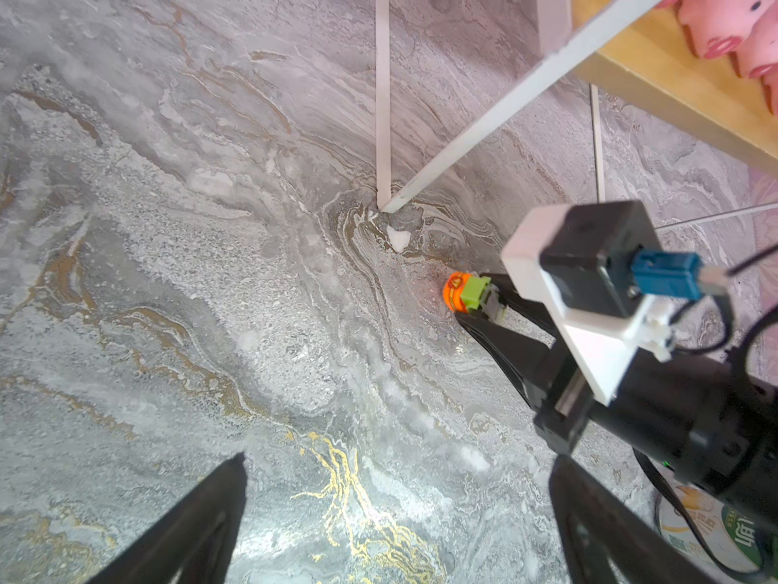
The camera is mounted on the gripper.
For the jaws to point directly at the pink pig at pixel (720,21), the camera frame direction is up.
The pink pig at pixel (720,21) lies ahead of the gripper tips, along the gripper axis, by 105 mm.
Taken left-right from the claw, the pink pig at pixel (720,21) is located 134 mm right.
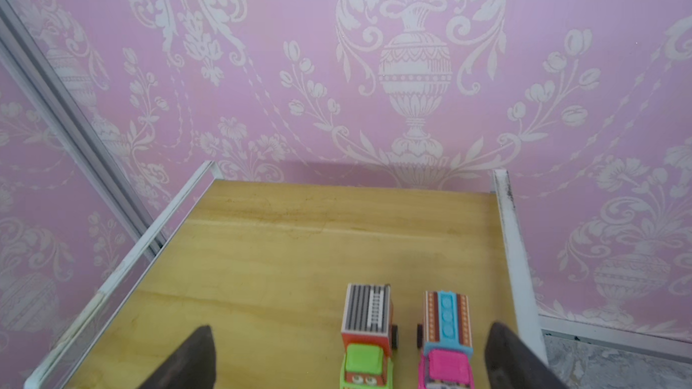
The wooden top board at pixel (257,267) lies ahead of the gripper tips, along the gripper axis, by 141 mm.
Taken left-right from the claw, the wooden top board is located 73 mm left.
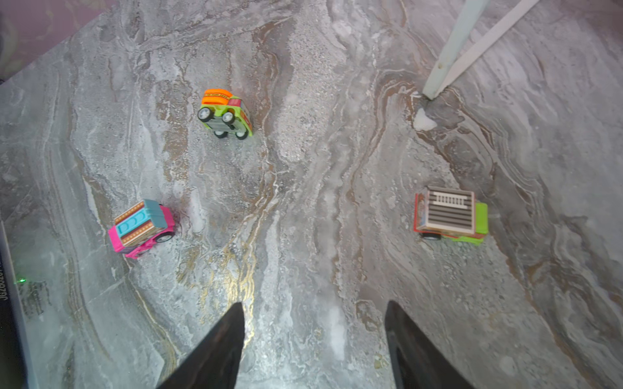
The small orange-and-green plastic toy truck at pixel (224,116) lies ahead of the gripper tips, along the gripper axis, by 135 mm.
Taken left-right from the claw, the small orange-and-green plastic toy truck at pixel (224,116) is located 79 mm left.
